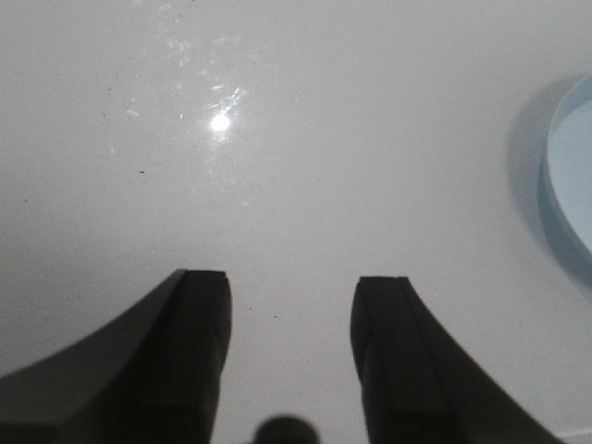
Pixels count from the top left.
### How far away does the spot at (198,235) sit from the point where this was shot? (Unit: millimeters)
290 mm

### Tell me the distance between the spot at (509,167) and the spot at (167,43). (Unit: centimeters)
26.4 cm

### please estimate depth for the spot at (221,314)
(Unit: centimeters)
10.2 cm

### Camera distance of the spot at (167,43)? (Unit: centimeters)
34.1 cm

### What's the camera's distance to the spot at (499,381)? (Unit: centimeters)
27.1 cm

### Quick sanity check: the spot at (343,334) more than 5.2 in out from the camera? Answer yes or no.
yes

